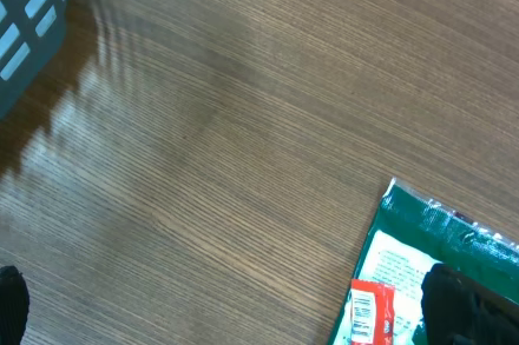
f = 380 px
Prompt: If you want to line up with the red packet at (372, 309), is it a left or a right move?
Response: right

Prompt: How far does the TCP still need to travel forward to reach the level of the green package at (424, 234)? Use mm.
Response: 166 mm

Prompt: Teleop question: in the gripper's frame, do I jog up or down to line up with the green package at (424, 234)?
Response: down

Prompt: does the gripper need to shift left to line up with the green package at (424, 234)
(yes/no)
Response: no

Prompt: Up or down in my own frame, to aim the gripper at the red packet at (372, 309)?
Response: down

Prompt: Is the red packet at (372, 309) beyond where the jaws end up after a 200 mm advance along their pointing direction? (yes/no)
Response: no

